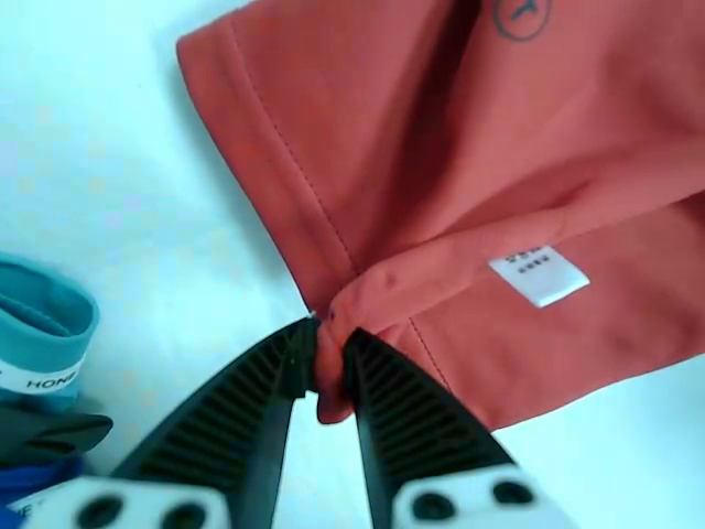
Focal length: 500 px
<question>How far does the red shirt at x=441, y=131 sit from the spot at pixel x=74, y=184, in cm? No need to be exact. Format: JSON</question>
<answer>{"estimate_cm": 11}</answer>
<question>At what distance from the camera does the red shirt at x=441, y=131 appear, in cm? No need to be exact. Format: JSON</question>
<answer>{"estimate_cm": 14}</answer>
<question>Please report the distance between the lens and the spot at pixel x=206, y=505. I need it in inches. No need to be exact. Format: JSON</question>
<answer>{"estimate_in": 3}</answer>
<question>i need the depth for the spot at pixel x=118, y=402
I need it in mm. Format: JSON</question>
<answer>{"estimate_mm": 179}</answer>
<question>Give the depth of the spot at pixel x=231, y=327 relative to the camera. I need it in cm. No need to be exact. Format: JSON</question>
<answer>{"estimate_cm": 17}</answer>
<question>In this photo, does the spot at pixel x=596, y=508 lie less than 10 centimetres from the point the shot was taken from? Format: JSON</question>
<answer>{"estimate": false}</answer>
